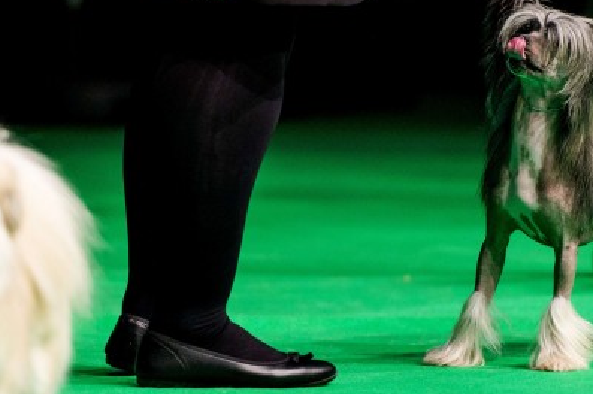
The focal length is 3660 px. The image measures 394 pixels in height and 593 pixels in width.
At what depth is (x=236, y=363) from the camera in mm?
5132

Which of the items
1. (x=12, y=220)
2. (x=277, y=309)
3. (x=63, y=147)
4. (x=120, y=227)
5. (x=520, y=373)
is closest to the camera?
(x=12, y=220)

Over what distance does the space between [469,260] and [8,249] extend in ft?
14.8

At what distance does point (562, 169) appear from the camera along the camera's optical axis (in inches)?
221

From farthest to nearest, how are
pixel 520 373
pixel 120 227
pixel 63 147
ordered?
pixel 63 147, pixel 120 227, pixel 520 373

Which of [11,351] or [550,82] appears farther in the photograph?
[550,82]

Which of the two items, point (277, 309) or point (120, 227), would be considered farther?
point (120, 227)

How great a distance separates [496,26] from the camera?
18.8 feet

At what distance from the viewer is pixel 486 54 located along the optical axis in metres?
5.79

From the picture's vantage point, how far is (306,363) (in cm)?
523

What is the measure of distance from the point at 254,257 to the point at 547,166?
100 inches

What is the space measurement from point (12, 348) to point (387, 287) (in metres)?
3.69

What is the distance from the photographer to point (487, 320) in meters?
5.62

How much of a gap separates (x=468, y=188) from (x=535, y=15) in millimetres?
5459

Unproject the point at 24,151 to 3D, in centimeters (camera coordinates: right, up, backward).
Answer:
(-29, 5, -393)

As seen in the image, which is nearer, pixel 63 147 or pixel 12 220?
pixel 12 220

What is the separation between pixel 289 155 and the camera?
12836mm

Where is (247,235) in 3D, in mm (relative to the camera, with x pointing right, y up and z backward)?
(-120, -93, -8915)

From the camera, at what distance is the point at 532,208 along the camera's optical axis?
222 inches

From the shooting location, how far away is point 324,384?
5228 mm

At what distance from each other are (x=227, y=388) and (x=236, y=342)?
0.33 ft

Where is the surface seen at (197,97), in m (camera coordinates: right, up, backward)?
(-0.14, 0.14, -5.08)

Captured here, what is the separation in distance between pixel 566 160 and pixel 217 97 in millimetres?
740
